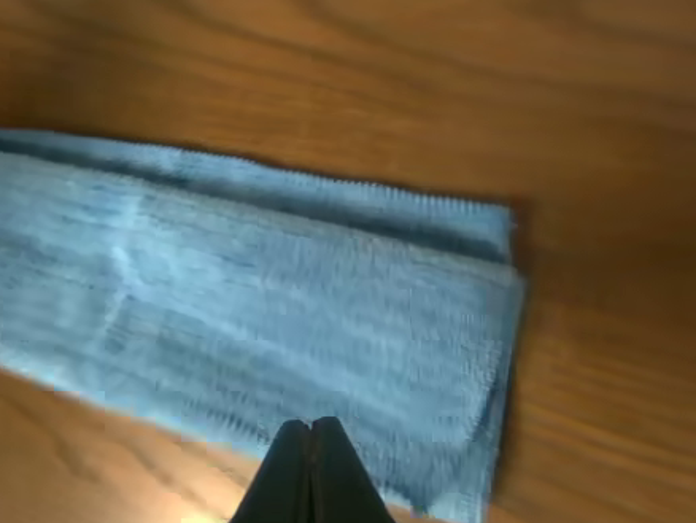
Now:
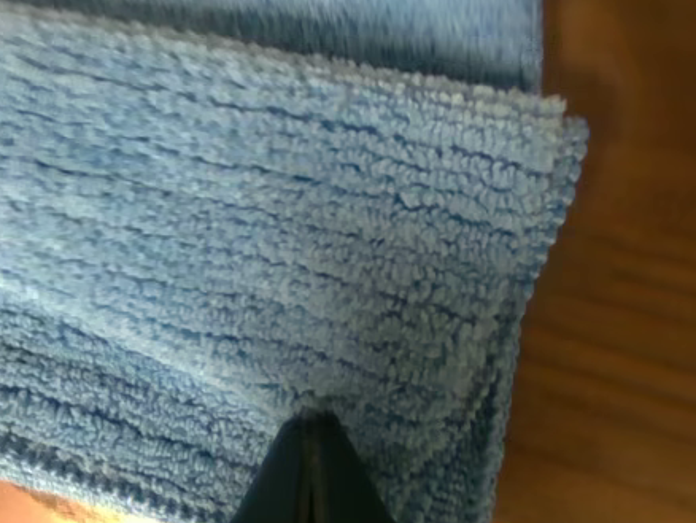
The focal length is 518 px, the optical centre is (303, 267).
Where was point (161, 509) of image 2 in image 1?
hidden
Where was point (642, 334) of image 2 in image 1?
[576, 401]
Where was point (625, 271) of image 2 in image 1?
[565, 365]
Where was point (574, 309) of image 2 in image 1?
[537, 385]
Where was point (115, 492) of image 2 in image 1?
hidden
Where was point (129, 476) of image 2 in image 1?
hidden
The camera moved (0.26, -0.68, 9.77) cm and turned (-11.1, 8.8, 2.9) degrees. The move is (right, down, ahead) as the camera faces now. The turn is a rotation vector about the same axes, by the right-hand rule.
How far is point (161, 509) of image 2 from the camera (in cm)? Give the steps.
Same point in image 1: hidden, so can't triangulate
Estimated depth ≈ 10.9 cm
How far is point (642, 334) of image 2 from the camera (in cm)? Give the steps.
Same point in image 1: (576, 401)
Lens distortion: small
With the camera's turn undone = (576, 401) rotated by (11.1, -8.8, -2.9) degrees = (479, 282)
Shift in x = 479 − 642 = -163 px
Pixels from centre = 479 − 303 = 176 px
Depth = (focal length × move right − pixels from centre × move ahead) ÷ shift = (518 × 0.26 − 176 × 9.77) ÷ (-163) = (134.68 − 1719.52) ÷ (-163) = -1584.84 ÷ (-163) = 9.7 cm
